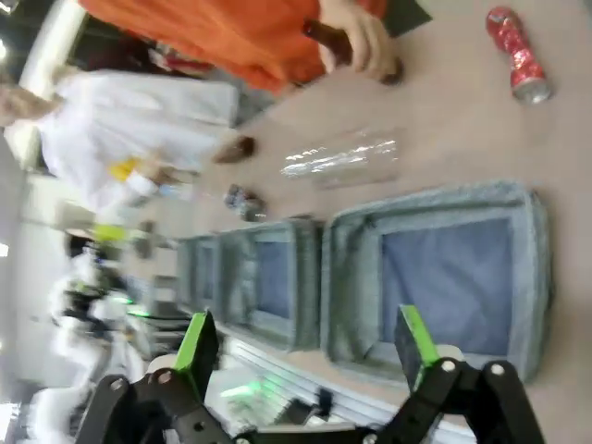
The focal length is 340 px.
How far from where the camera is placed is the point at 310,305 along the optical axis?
1.717 ft

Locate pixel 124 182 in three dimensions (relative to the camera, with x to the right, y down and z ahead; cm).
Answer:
(-64.4, -17.4, 113.2)

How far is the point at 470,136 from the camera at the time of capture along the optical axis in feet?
1.29

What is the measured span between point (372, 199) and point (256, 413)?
80.2cm

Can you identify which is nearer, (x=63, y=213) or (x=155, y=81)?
(x=155, y=81)

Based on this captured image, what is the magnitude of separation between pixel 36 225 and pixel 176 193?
16.798 feet

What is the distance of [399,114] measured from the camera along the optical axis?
1.623ft

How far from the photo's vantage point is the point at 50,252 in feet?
14.42

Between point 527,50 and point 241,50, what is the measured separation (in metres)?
0.53

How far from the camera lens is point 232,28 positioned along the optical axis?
53.7cm

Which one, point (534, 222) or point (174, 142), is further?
point (174, 142)

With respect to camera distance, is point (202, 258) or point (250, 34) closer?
point (250, 34)

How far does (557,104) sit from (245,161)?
0.76 meters

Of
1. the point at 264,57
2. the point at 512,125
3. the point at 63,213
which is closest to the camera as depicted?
the point at 512,125

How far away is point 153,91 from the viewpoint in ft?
3.61

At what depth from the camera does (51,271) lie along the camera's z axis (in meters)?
4.36

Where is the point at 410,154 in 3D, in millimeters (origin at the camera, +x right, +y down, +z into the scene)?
(170, -113, 473)

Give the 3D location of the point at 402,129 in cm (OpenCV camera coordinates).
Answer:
(16.5, -15.6, 48.8)

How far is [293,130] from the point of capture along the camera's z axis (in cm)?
73.2

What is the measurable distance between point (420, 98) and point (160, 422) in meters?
0.51

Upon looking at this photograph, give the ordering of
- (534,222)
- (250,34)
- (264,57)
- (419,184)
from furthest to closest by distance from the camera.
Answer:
(264,57) → (250,34) → (419,184) → (534,222)

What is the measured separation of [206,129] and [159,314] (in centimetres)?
136.0

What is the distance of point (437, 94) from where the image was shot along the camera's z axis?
436 mm
